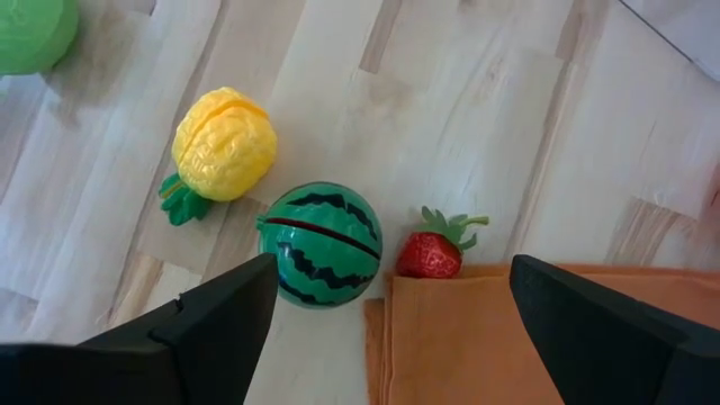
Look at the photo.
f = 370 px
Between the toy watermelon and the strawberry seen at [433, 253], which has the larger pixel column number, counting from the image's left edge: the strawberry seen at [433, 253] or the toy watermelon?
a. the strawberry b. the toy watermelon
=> a. the strawberry
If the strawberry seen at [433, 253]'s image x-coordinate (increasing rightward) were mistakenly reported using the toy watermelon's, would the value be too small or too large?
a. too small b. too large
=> a. too small
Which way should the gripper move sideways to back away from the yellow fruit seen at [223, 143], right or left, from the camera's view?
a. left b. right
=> b. right
